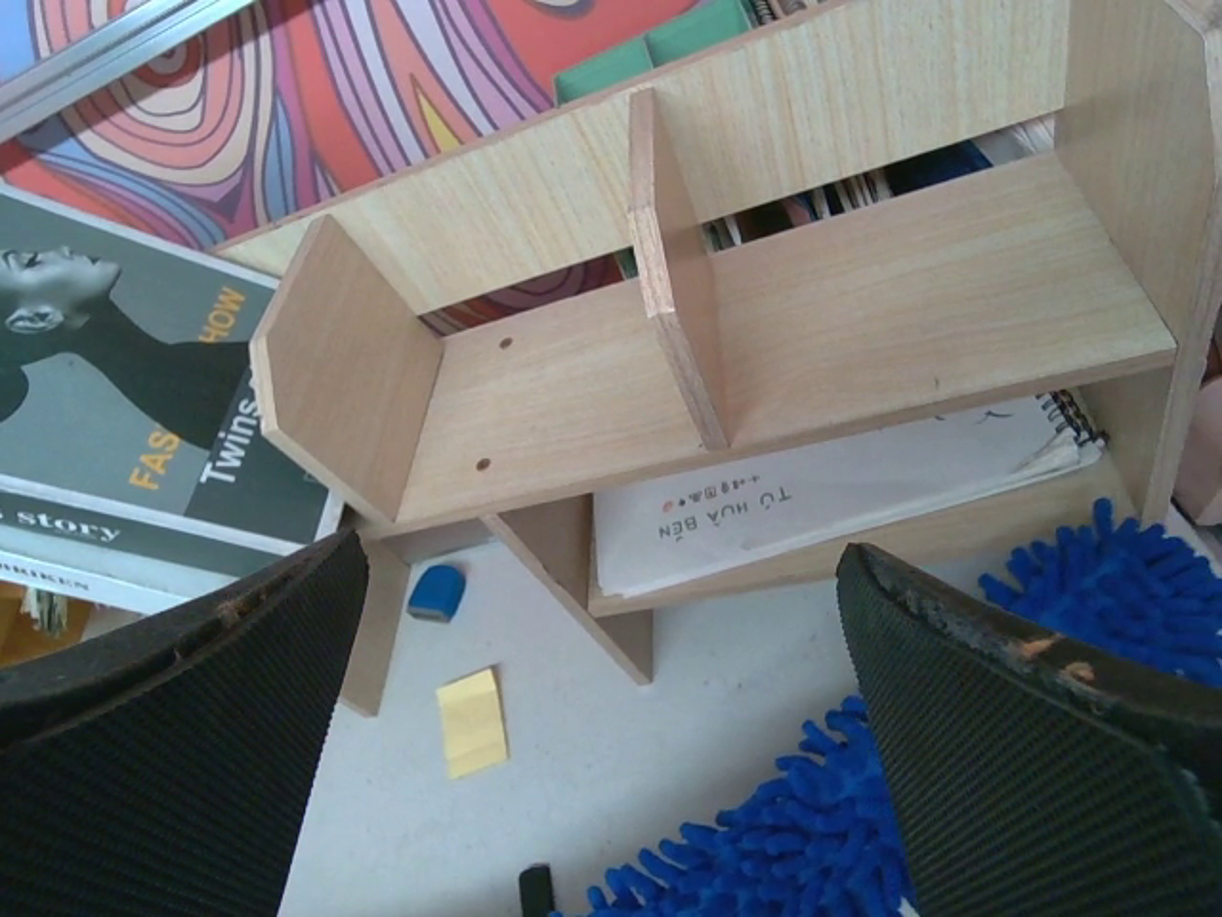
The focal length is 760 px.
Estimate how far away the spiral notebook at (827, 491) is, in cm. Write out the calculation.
True span ≈ 29.3 cm
Edges: (596, 549), (1093, 425)
Apparent span = √((1093 − 596)² + (549 − 425)²) = 512 px
Depth = focal length × true span ÷ apparent span = 760 × 29.3 ÷ 512 = 43.5 cm
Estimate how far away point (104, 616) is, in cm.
88.6
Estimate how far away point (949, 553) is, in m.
0.42
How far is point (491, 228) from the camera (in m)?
0.42
